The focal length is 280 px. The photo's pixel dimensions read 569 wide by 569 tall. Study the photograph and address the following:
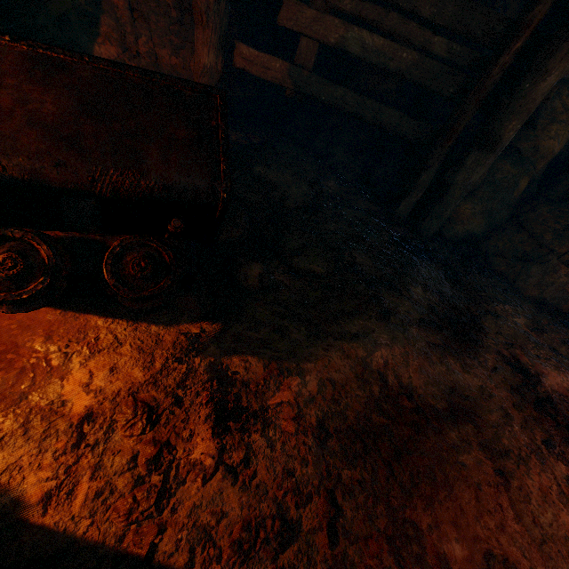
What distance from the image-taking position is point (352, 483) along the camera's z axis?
1.68 metres

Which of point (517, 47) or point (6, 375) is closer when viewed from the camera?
point (6, 375)

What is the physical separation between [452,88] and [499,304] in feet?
8.40

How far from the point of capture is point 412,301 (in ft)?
9.34

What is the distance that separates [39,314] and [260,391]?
149 centimetres

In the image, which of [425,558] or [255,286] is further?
[255,286]

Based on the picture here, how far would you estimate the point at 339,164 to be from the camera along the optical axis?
4492 mm

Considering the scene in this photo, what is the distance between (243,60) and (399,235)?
2956 mm

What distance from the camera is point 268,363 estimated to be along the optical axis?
6.56ft

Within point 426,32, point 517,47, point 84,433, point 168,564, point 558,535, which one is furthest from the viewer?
point 426,32

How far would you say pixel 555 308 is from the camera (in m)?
3.84

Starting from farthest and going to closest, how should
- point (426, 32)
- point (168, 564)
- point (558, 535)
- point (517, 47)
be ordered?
1. point (426, 32)
2. point (517, 47)
3. point (558, 535)
4. point (168, 564)

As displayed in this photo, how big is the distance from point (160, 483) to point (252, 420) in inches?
21.8

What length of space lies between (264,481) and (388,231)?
3.28 metres

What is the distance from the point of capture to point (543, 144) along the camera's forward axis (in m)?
3.86

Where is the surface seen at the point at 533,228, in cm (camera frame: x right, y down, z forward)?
(356, -79, 406)

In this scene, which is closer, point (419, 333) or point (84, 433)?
point (84, 433)

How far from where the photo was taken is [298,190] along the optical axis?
11.9 feet

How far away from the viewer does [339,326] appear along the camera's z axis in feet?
7.68

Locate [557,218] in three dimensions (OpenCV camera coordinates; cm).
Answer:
(384, -93, 400)

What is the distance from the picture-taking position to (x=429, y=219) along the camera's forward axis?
12.7 ft

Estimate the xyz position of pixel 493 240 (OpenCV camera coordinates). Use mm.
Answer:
(3105, -653, 4219)

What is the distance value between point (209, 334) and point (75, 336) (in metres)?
0.81
